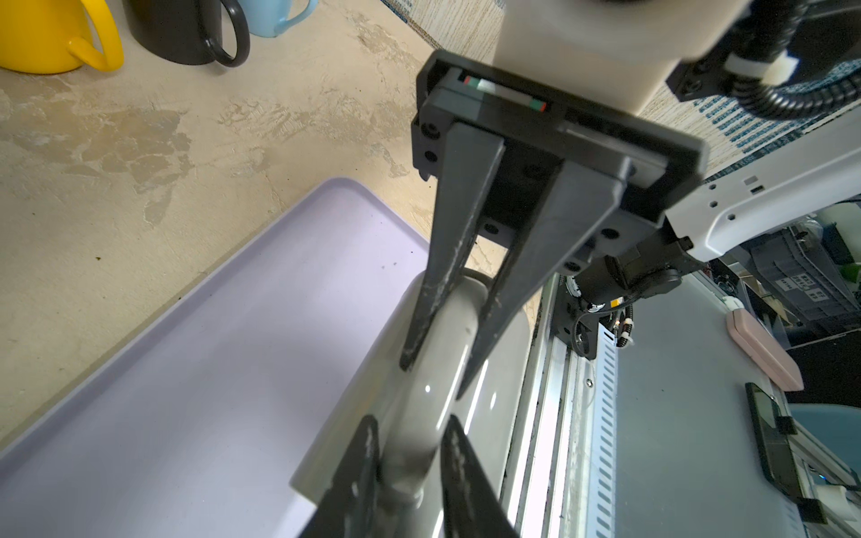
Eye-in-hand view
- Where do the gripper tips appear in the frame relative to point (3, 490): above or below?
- Above.
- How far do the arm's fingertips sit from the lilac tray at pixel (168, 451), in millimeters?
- 186 mm.
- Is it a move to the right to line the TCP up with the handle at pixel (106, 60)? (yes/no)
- No.
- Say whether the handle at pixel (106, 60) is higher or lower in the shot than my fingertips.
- Higher.
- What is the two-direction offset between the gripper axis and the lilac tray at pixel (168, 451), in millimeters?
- Left 152 mm; down 93 mm.
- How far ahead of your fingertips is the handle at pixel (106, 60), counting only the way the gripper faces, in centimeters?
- 22.8 cm.
